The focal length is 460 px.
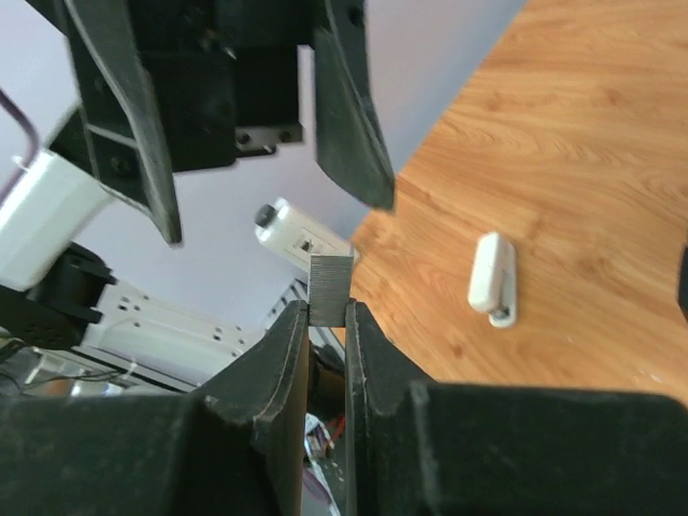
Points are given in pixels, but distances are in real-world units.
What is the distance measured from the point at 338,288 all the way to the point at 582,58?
642 mm

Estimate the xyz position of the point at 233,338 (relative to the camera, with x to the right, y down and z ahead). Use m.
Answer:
(-0.127, 0.092, 0.528)

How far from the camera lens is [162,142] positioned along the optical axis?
139 mm

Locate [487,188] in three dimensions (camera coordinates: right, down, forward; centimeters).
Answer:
(19.5, -9.5, 63.6)

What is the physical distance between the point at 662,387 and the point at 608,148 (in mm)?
271

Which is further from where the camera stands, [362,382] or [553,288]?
[553,288]

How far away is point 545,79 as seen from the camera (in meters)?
0.656

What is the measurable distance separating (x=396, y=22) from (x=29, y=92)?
0.567m

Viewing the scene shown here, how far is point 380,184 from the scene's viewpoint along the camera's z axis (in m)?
0.160

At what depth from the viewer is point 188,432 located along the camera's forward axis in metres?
0.036

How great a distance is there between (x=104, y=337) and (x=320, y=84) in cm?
38.4

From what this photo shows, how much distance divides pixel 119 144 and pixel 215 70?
0.050m

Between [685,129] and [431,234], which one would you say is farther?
[431,234]

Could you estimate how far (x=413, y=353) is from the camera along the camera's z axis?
59.0 centimetres

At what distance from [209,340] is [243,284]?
1.176ft

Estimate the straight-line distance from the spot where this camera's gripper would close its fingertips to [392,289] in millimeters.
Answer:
536

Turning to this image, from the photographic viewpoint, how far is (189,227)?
2.556 ft

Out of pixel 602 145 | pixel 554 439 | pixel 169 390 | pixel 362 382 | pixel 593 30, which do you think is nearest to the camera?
pixel 554 439

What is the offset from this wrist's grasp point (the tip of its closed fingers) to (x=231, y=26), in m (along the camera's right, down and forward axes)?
(-0.034, -0.112, 0.036)

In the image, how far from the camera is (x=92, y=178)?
12.13 inches

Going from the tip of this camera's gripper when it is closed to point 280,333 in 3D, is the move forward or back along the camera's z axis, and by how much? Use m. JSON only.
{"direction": "back", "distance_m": 0.039}

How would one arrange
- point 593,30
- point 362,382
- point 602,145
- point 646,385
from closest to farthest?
point 362,382, point 646,385, point 602,145, point 593,30

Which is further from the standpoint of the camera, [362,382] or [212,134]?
[212,134]

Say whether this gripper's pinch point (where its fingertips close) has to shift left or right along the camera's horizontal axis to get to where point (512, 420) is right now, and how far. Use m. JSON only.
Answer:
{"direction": "right", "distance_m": 0.024}

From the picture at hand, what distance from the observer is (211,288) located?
2.758 ft

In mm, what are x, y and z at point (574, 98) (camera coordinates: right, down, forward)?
(294, -204, 597)

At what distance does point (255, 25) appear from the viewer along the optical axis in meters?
0.188
